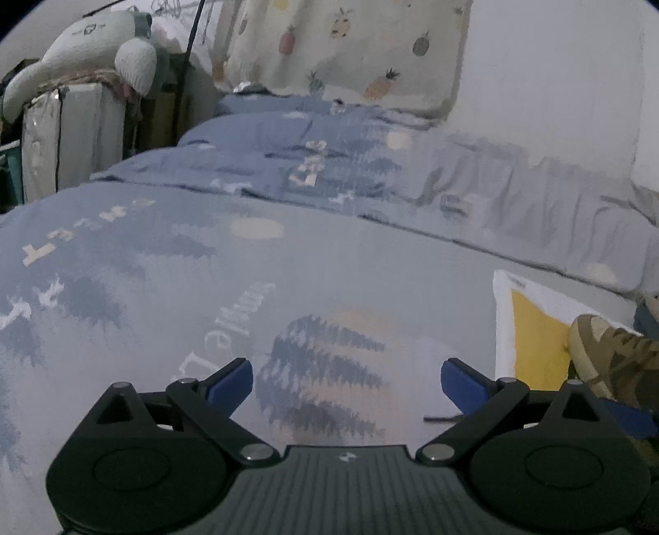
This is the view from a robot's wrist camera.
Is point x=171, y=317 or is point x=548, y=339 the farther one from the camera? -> The more distant is point x=548, y=339.
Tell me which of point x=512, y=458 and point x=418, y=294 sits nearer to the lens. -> Pretty sure it's point x=512, y=458.
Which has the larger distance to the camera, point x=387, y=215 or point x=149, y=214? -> Point x=387, y=215 is further.
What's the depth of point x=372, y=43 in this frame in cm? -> About 97.6 centimeters.
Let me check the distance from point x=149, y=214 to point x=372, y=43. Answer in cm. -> It's about 114.7 centimeters.
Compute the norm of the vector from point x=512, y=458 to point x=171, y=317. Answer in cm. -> I get 23.9 centimeters.
